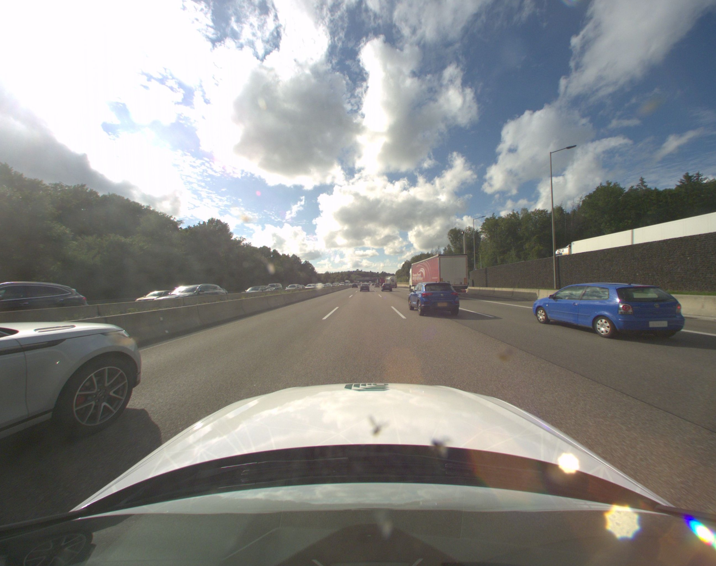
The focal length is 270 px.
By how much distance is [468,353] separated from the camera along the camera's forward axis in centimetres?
557

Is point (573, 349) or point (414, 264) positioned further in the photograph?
point (414, 264)

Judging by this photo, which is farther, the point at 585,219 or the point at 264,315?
the point at 585,219

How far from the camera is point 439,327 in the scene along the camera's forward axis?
872cm

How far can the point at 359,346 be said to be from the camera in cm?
650

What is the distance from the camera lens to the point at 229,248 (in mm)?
65664

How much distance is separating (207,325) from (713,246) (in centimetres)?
2305

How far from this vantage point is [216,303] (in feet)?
37.1

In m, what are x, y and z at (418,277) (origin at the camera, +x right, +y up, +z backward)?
(6.85, 0.45, -32.84)

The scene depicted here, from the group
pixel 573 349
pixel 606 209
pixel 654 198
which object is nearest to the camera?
pixel 573 349

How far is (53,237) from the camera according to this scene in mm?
28785

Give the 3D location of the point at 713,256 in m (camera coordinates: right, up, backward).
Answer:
(16.79, 1.19, -12.82)

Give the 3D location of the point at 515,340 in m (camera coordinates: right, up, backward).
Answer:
(3.83, -1.48, -6.75)

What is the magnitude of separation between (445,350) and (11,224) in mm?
45322

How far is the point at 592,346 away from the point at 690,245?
14.3m

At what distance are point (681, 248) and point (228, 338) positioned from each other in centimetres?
2191

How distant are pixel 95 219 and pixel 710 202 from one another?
151 m

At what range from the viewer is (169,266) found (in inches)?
1823

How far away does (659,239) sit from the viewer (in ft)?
60.1

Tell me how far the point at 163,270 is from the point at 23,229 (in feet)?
56.3

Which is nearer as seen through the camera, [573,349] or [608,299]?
[573,349]

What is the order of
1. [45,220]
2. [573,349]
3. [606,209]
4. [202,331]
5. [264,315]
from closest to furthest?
[573,349]
[202,331]
[264,315]
[45,220]
[606,209]

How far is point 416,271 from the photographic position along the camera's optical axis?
112ft
